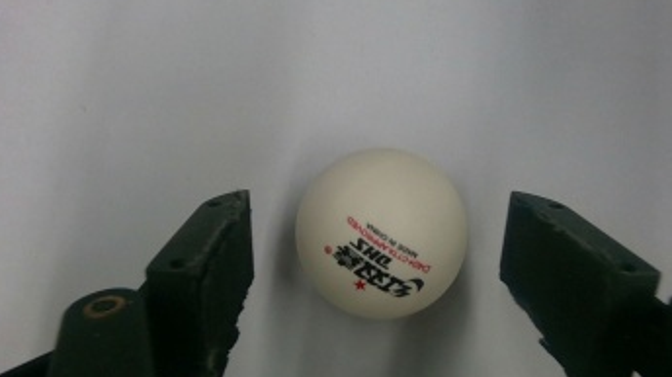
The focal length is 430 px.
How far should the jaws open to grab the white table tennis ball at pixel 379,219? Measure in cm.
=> The breadth of the white table tennis ball at pixel 379,219 is about 3.3 cm.
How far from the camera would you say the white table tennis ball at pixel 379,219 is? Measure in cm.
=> The white table tennis ball at pixel 379,219 has a depth from the camera of 7.6 cm.
